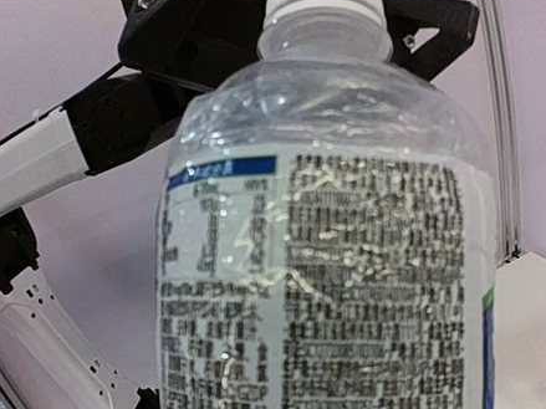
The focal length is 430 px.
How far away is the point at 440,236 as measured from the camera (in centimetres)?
5.4

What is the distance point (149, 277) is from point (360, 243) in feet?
2.080

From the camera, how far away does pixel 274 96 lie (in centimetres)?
6.4

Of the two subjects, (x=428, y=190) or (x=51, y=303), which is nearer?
(x=428, y=190)

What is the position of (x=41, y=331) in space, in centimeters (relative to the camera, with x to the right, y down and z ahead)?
(-24.0, 12.3, 37.9)

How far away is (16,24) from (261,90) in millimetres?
612

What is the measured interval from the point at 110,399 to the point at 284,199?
17.53 inches

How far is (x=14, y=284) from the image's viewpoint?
36.8 centimetres

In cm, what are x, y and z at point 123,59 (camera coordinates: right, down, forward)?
(-5.5, -5.3, 14.4)

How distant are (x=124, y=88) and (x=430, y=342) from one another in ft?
0.813

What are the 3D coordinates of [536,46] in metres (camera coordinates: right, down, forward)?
(0.454, -0.291, 0.614)

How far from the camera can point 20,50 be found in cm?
50.5

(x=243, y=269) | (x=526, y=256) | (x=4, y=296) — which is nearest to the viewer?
(x=243, y=269)

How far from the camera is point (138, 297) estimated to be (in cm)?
64.5

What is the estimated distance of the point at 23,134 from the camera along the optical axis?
0.956 feet

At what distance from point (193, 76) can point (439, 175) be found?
0.416 ft

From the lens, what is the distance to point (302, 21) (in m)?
0.086

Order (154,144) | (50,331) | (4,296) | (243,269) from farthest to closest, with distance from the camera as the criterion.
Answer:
(50,331)
(4,296)
(154,144)
(243,269)

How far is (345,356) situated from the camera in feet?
0.161

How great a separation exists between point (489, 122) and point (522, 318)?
1.251ft

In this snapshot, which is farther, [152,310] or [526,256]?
[526,256]

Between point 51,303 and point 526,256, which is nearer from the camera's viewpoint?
point 51,303

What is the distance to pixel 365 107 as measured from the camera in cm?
6.1
